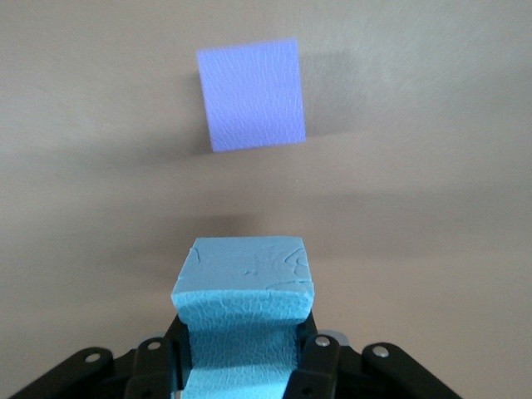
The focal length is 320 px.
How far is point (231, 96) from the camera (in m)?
0.18
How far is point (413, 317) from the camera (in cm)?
28.9
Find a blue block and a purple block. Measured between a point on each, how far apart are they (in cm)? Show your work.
Blue block: pixel (243, 291), depth ≈ 12.3 cm
Purple block: pixel (250, 94), depth ≈ 18.1 cm
Gap across the image ≈ 9.5 cm
Depth gap = 18.1 − 12.3 = 5.8 cm
Straight-line distance = √(gap across the image² + depth gap²) = √(9.5² + 5.8²) = 11.1 cm
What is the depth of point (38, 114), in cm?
24.9
